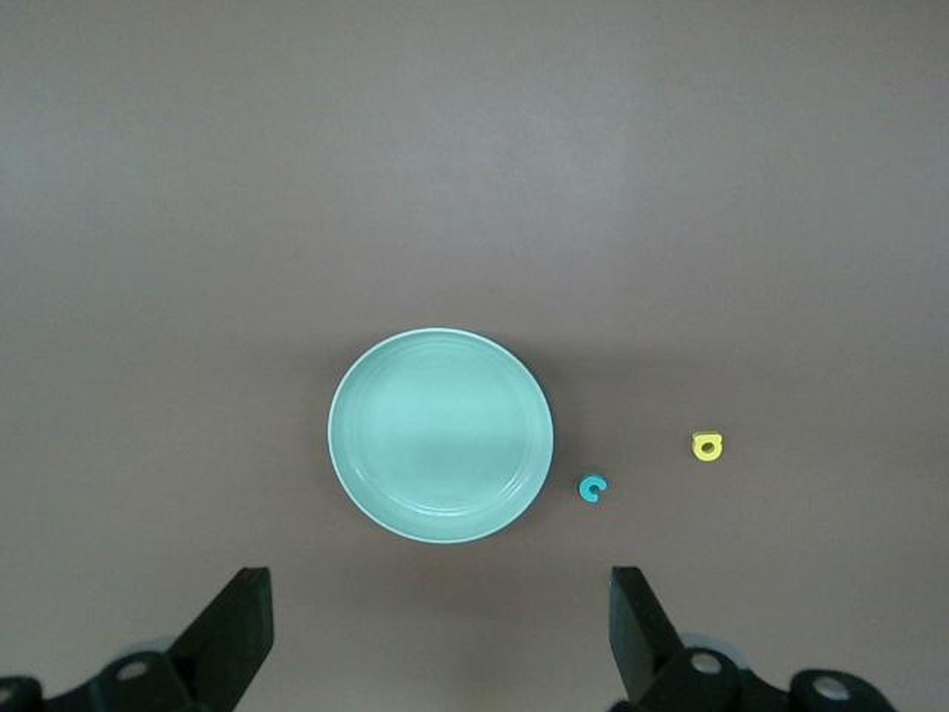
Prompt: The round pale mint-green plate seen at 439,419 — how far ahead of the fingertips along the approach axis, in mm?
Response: Approximately 358 millimetres.

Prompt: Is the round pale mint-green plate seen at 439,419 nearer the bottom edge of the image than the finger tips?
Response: No.

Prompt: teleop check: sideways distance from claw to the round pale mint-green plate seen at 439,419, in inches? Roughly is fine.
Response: Something like 1 inch left.

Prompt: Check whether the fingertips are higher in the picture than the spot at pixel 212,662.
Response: Yes.

